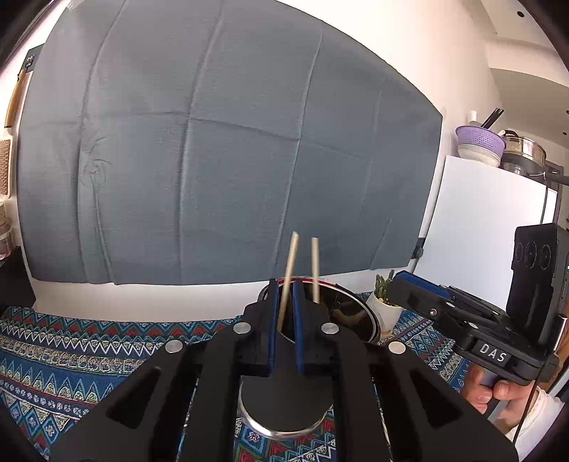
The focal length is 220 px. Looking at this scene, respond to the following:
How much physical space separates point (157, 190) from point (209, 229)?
0.12 meters

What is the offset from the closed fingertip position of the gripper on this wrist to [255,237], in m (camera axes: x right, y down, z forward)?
(-0.053, -0.023, 0.295)

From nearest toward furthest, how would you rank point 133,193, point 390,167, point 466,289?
point 133,193
point 390,167
point 466,289

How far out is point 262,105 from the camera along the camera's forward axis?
33.7 cm

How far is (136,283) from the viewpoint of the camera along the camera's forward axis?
1.137ft

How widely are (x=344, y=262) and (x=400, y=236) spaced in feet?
0.85

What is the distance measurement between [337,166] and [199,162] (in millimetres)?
283

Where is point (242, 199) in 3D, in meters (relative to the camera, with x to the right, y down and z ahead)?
(-0.072, -0.057, 0.385)

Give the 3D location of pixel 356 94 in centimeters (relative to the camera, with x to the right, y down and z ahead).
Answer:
(16.5, -31.0, 40.6)

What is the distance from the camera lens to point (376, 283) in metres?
0.39

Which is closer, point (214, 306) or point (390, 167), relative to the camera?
point (214, 306)

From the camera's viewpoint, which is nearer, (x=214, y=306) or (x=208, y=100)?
(x=208, y=100)

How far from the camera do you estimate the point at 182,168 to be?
0.32m

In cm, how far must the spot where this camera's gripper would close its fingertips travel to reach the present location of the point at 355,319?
10.4

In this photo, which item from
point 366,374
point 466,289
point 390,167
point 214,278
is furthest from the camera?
point 466,289

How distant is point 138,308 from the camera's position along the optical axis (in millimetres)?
359

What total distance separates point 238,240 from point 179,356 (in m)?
0.36

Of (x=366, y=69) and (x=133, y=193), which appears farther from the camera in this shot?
(x=366, y=69)

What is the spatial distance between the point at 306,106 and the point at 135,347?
49.9cm

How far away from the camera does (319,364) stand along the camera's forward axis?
0.212 feet

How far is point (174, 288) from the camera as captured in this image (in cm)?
38.6

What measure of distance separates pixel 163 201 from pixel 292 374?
318mm

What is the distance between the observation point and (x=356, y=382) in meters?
0.05

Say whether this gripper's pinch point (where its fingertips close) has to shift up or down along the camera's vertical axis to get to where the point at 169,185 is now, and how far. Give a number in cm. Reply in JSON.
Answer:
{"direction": "up", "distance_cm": 11.0}

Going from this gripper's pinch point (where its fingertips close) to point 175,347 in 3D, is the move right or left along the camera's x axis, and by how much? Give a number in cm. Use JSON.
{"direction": "left", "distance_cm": 3.8}

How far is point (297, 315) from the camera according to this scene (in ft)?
0.29

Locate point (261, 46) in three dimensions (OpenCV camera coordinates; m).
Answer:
(-0.039, -0.334, 0.290)
